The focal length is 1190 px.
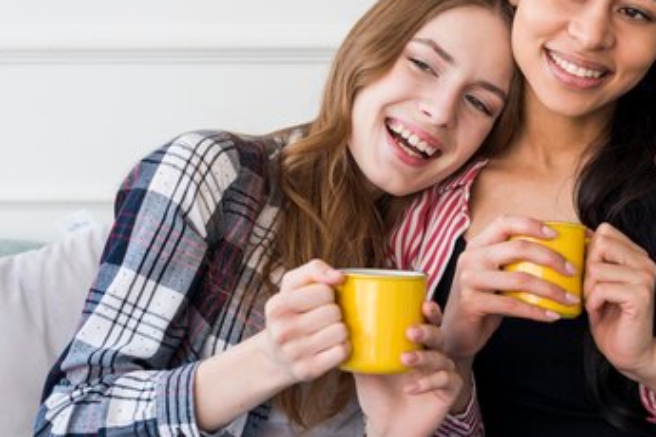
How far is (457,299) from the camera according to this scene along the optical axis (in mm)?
1283

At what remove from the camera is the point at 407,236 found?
1.47m

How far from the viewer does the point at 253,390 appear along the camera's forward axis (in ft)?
3.75

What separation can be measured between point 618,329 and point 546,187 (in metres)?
0.30

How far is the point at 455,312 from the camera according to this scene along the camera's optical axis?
4.18 ft

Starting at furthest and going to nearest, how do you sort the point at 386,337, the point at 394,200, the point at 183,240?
the point at 394,200 → the point at 183,240 → the point at 386,337

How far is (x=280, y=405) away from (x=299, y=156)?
11.1 inches

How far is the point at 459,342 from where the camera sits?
129cm

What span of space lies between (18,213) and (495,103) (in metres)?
0.89

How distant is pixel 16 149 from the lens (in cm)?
192

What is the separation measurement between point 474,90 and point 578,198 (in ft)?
0.66

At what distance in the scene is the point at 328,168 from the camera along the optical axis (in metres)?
1.37

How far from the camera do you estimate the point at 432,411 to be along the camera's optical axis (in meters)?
1.23

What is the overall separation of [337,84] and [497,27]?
0.65ft

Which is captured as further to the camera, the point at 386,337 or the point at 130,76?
the point at 130,76

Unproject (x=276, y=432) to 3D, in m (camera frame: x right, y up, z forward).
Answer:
(-0.06, -0.24, 1.32)

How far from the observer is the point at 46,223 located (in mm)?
1931

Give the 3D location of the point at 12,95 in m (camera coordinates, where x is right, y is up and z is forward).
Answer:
(-0.50, 0.19, 1.91)

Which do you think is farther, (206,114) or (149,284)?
(206,114)

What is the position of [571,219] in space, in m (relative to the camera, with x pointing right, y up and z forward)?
(0.30, 0.00, 1.46)

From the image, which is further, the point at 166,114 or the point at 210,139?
the point at 166,114

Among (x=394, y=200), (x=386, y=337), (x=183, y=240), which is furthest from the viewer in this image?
(x=394, y=200)

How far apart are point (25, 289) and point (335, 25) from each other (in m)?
0.67
